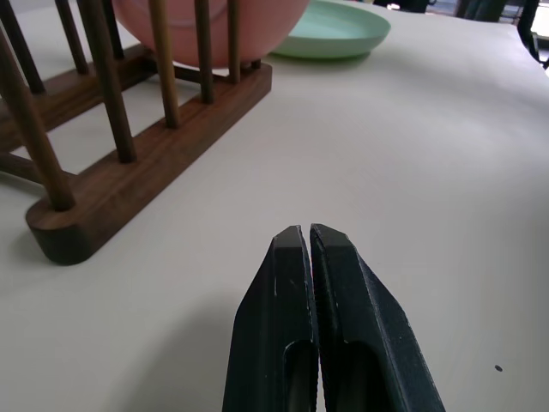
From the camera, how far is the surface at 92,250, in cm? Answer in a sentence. The surface at 92,250 lies at roughly 14 centimeters from the camera.
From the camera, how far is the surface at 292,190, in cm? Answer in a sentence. The surface at 292,190 lies at roughly 18 centimeters from the camera.
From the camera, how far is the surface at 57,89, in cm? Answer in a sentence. The surface at 57,89 lies at roughly 21 centimeters from the camera.
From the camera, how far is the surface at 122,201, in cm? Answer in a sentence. The surface at 122,201 lies at roughly 15 centimeters from the camera.
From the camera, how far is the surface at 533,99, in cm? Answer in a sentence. The surface at 533,99 lies at roughly 31 centimeters from the camera.
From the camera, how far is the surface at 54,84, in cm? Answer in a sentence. The surface at 54,84 lies at roughly 22 centimeters from the camera.
